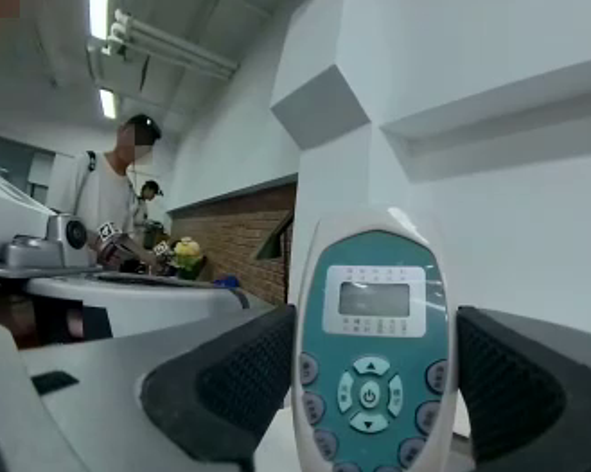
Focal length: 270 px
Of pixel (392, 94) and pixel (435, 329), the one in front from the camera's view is pixel (435, 329).
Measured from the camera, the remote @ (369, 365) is 0.084 m away.
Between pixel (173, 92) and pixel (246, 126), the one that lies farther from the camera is pixel (173, 92).
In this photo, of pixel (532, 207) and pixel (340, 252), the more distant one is pixel (532, 207).
